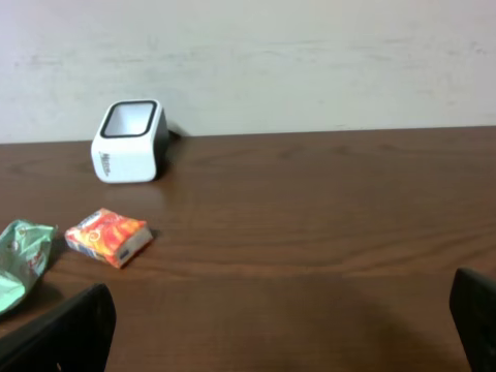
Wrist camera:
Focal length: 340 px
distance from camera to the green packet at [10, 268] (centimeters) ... 29.4
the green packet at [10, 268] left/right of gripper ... left
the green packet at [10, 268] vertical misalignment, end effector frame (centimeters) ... 11.9 down
